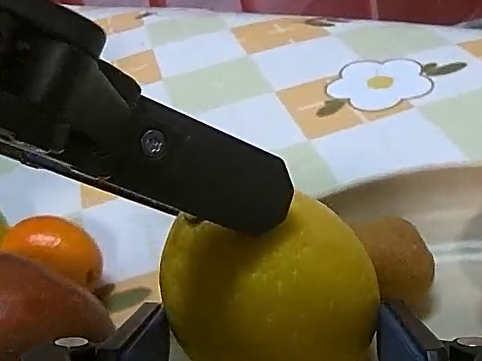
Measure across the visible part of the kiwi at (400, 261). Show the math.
Real size ≈ 3.0 cm
Endpoints: (380, 216), (419, 304)
Size in pixels = √((419 − 380)² + (304 − 216)²) = 96 px
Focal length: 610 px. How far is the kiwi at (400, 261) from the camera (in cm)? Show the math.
Depth = focal length × real size / size in pixels = 610 × 3.0 / 96 = 19.1 cm
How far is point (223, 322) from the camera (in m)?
0.125
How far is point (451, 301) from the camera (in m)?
0.184
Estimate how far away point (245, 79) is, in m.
0.346
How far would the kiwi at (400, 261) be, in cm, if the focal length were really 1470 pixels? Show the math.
Depth = focal length × real size / size in pixels = 1470 × 3.0 / 96 = 45.9 cm
